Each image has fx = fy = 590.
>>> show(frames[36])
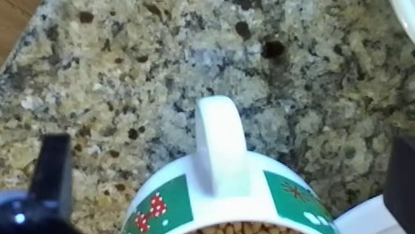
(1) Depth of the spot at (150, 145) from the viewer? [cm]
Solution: 34.2
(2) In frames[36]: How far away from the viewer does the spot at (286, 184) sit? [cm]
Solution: 29.6
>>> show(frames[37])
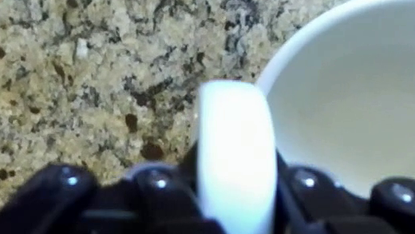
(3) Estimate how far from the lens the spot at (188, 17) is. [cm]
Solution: 30.3
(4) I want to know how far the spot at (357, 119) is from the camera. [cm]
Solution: 30.4
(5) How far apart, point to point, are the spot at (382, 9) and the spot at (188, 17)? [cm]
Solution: 10.0
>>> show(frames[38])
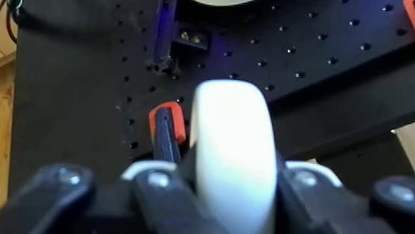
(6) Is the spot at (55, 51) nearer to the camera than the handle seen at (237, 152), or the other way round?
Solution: handle seen at (237, 152)
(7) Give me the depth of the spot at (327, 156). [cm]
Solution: 45.8
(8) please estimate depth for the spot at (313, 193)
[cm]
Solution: 12.7
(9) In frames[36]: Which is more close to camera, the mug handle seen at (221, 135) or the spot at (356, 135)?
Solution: mug handle seen at (221, 135)
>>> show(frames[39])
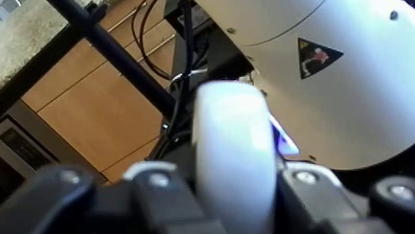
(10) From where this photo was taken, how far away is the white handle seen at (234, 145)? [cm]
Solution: 13.3
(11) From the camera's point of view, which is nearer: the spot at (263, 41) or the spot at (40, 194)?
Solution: spot at (40, 194)
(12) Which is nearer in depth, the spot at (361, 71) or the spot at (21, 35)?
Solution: spot at (361, 71)
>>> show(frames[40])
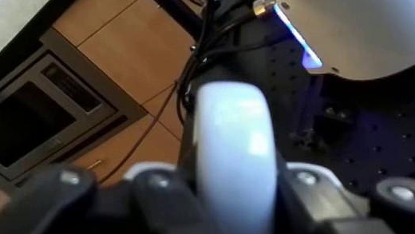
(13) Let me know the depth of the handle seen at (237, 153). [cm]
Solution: 13.1
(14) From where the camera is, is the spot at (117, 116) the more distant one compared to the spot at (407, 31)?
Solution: yes
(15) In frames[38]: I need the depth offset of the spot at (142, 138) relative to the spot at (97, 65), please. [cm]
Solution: -8.5
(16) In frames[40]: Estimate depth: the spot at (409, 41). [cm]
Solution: 49.3
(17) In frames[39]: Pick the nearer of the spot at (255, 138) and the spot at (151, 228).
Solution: spot at (151, 228)
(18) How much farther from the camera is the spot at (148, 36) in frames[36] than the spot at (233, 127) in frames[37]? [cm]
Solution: 17.4
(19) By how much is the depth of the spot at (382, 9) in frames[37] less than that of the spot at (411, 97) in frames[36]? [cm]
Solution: 10.6
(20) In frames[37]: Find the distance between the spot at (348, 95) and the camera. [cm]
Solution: 30.0
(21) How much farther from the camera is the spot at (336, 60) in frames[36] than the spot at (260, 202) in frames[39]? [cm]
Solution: 20.4
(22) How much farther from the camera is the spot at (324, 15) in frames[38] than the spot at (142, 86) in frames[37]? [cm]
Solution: 17.0
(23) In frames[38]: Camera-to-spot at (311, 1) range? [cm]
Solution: 49.7
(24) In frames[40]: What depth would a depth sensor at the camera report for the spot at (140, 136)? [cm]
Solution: 206.3
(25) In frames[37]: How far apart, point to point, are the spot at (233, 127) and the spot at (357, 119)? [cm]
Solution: 17.7
